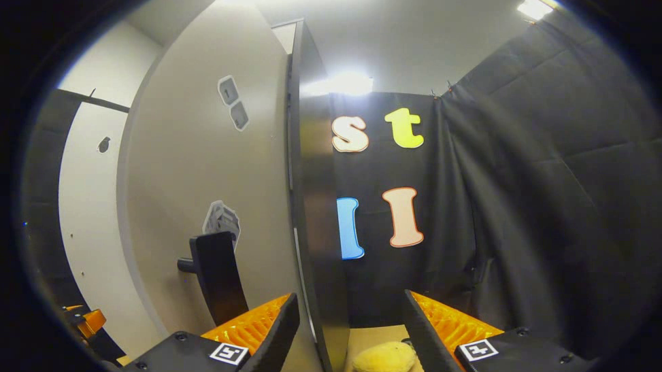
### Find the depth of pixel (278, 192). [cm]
28.1 centimeters.

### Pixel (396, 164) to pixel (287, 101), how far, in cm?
80.9 centimeters.

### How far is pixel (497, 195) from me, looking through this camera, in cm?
68.0 centimeters.

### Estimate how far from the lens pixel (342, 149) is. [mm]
1013 millimeters.

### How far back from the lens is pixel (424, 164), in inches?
40.9 inches.

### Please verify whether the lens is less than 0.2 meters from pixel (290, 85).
No.

